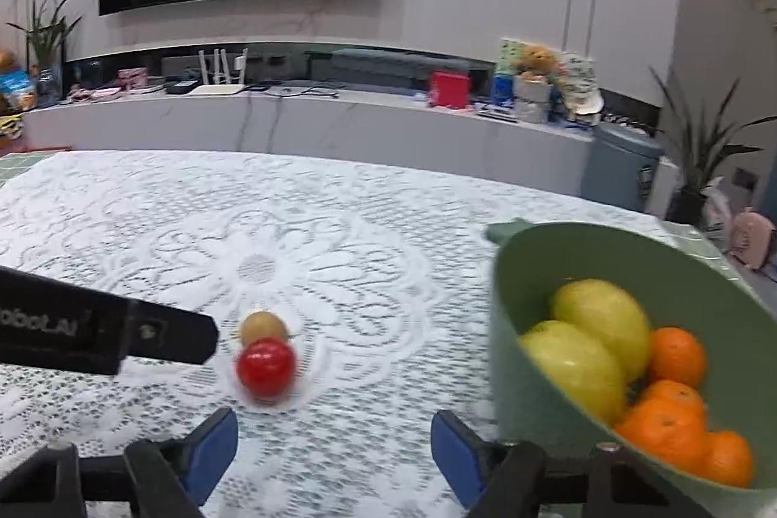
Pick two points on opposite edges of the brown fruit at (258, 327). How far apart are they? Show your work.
Actual size: about 2.6 cm
Edge pixels: (238, 331), (284, 324)
Size in the image = sqrt((284 - 238)^2 + (331 - 324)^2) = 47 px
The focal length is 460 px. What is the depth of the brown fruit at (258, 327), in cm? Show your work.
Depth = focal length * actual size / size in the image = 460 * 2.6 / 47 = 25.4 cm
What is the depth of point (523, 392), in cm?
15.2
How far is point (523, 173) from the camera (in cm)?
148.0
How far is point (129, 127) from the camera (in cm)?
162.6
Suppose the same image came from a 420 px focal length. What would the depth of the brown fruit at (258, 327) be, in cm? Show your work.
Depth = focal length * actual size / size in the image = 420 * 2.6 / 47 = 23.2 cm
